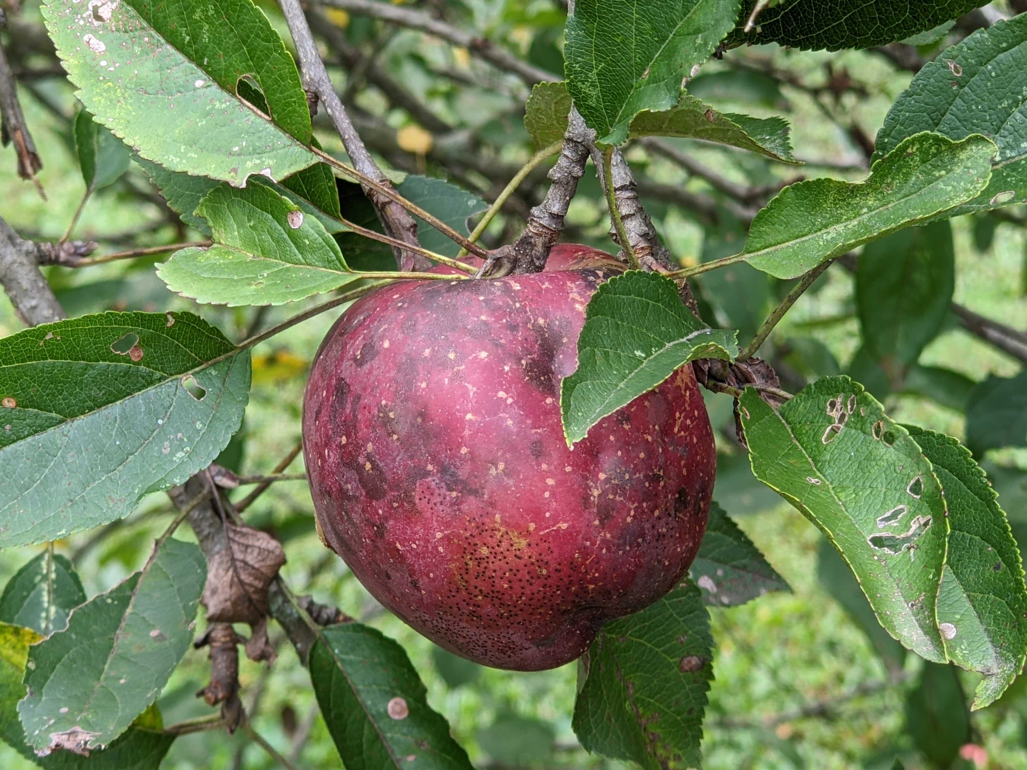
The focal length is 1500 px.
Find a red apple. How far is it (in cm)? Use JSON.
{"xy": [497, 468], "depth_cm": 27.6}
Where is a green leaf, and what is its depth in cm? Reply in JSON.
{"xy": [860, 496], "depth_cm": 26.7}
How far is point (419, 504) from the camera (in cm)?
28.0
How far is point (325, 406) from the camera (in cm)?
29.8
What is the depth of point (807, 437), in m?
0.279
